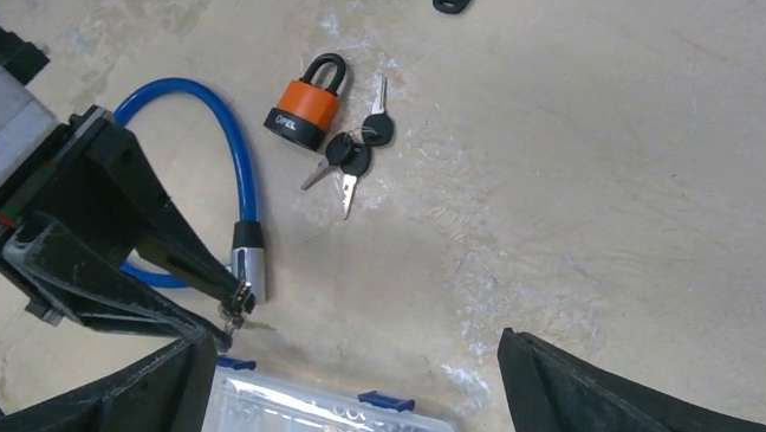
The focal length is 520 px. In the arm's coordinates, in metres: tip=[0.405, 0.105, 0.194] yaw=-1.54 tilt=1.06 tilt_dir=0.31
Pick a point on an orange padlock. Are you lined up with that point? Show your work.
Orange padlock: pixel (302, 115)
Where the gripper would land if lowered straight down: (494, 362)
Error right in the image ≈ -0.119 m
Error up in the image ≈ 0.173 m
Image right, in the arm's axes = (cos(yaw), sin(yaw)) = (cos(-1.54), sin(-1.54)) = (0.031, -1.000)
Image up, in the arm's axes = (-sin(yaw), cos(yaw)) = (1.000, 0.031)
Move = error right * image right + error up * image up = -0.119 * (0.031, -1.000) + 0.173 * (1.000, 0.031) = (0.169, 0.124) m
New position = tip + move = (0.405, 0.105) + (0.169, 0.124) = (0.574, 0.229) m
Length of the move = sqrt(0.169^2 + 0.124^2) = 0.210 m
Lined up (within 0.02 m)? 0.210 >= 0.02, so no
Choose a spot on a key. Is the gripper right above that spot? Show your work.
Key: pixel (339, 148)
Where the gripper would land if lowered straight down: (494, 362)
Error right in the image ≈ -0.095 m
Error up in the image ≈ 0.148 m
Image right, in the arm's axes = (cos(yaw), sin(yaw)) = (cos(-1.54), sin(-1.54)) = (0.031, -1.000)
Image up, in the arm's axes = (-sin(yaw), cos(yaw)) = (1.000, 0.031)
Move = error right * image right + error up * image up = -0.095 * (0.031, -1.000) + 0.148 * (1.000, 0.031) = (0.145, 0.100) m
New position = tip + move = (0.405, 0.105) + (0.145, 0.100) = (0.550, 0.205) m
Length of the move = sqrt(0.145^2 + 0.100^2) = 0.176 m
Lined up (within 0.02 m)? 0.176 >= 0.02, so no
